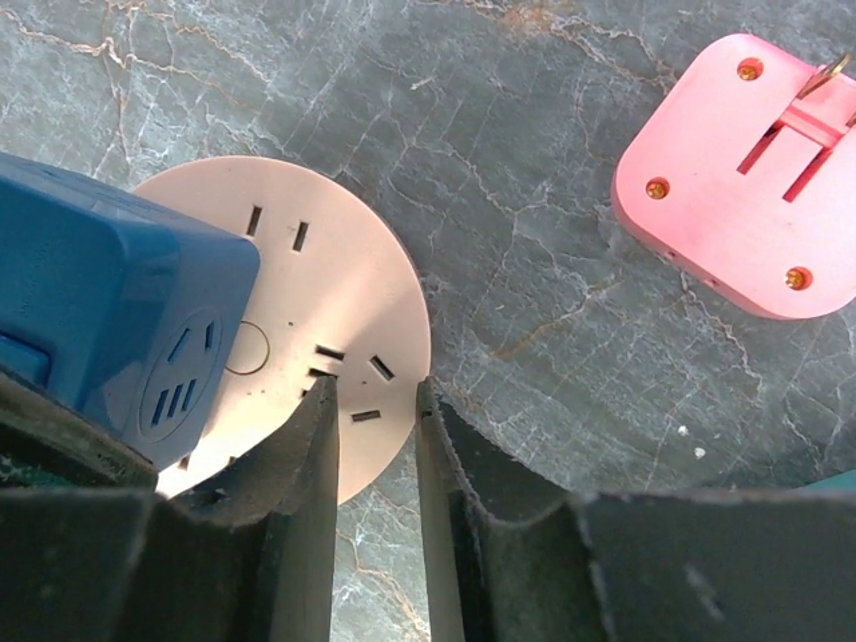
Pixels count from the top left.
Q1. In this photo, with respect to the pink adapter, does the socket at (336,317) appear left or right?
A1. left

Q2. Which way in the image, up or down, should the robot move the pink adapter to put it at the socket?
A2. down

